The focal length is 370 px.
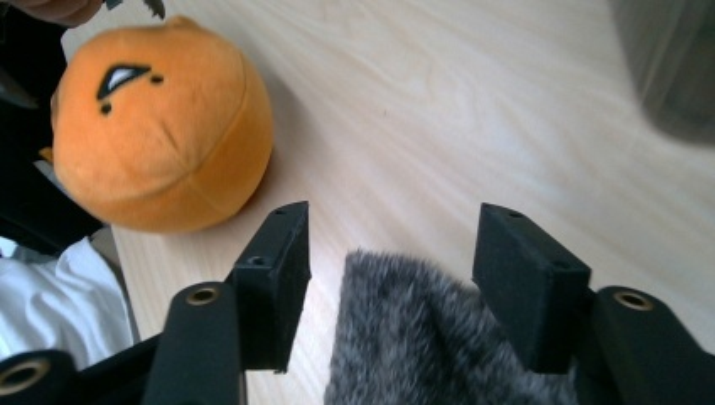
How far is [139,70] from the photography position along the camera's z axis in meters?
0.175

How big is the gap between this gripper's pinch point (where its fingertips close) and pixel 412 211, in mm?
92

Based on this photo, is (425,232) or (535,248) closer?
(535,248)

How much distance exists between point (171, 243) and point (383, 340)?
0.567 ft

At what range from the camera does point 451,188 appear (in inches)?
7.93

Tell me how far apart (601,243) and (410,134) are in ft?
0.384

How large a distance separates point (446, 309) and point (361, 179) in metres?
0.102

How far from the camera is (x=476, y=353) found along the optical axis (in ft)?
0.449

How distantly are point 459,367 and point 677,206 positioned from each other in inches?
4.80

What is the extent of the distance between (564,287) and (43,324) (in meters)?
0.396

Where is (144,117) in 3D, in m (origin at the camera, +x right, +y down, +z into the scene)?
(-0.098, -0.039, 0.168)

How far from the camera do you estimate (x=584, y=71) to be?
20.9 centimetres

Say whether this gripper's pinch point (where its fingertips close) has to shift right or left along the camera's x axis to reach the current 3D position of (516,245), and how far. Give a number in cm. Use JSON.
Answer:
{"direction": "right", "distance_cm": 2.7}

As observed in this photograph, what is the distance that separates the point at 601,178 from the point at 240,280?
0.589ft

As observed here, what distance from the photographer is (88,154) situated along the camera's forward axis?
0.172 m

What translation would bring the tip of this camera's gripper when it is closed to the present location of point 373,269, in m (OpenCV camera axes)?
(-0.002, 0.023, 0.048)

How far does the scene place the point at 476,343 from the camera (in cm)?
13.8

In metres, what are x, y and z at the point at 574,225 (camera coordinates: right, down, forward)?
(0.102, 0.011, 0.171)

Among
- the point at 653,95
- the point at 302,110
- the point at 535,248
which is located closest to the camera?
the point at 535,248

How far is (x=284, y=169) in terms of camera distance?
24.8 centimetres

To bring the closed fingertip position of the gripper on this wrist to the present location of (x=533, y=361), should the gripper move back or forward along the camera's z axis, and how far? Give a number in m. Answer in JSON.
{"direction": "back", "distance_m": 0.038}

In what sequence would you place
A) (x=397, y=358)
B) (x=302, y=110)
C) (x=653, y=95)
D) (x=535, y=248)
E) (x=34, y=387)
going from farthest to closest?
(x=302, y=110)
(x=653, y=95)
(x=397, y=358)
(x=535, y=248)
(x=34, y=387)

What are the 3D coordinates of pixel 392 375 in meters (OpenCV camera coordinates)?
(0.013, 0.064, 0.136)

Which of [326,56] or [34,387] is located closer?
[34,387]

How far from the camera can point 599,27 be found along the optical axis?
0.221 metres

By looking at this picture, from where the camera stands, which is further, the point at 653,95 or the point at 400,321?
the point at 653,95

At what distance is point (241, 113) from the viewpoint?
0.189 m
